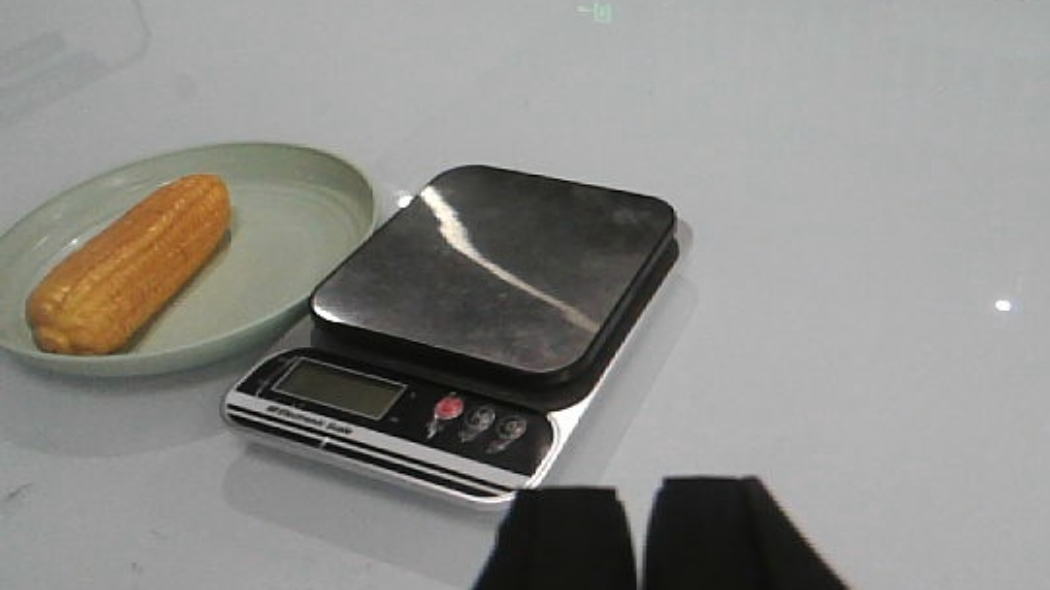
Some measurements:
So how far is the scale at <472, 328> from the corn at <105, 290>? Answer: 0.18 m
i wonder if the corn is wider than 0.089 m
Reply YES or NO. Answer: NO
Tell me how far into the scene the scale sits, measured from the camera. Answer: 0.41 m
